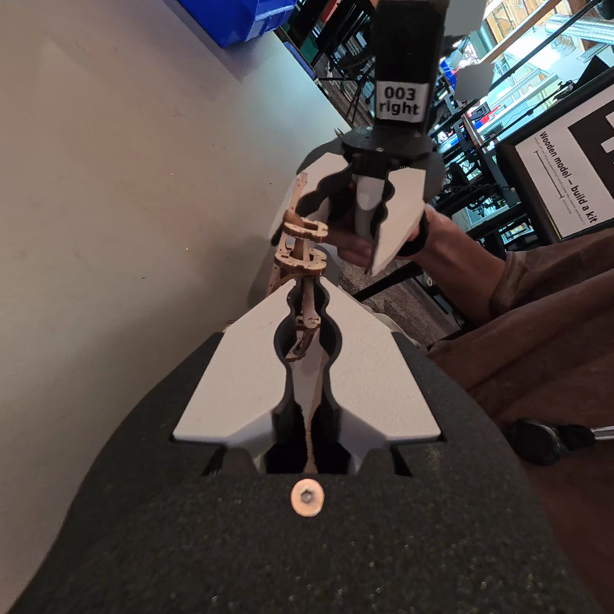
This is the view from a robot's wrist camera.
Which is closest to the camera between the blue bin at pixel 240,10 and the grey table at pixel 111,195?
the grey table

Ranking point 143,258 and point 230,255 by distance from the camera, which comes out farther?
point 230,255

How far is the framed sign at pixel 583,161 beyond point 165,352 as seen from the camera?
259 millimeters

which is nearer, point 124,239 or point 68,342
point 68,342

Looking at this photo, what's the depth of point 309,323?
144 millimeters

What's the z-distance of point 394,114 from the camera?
223 millimeters

